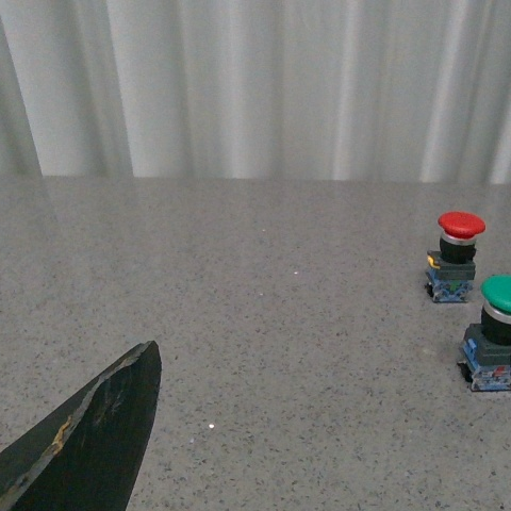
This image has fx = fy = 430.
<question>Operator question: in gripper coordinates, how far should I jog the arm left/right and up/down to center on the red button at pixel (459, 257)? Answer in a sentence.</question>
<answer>The gripper should go 5.3 inches right and 4.3 inches down.</answer>
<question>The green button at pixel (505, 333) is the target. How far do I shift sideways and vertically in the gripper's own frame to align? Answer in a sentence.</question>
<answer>Move 5.0 inches right and 4.2 inches down.</answer>
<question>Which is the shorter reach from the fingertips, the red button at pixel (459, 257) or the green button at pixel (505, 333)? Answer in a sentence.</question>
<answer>The green button is the nearer one.</answer>
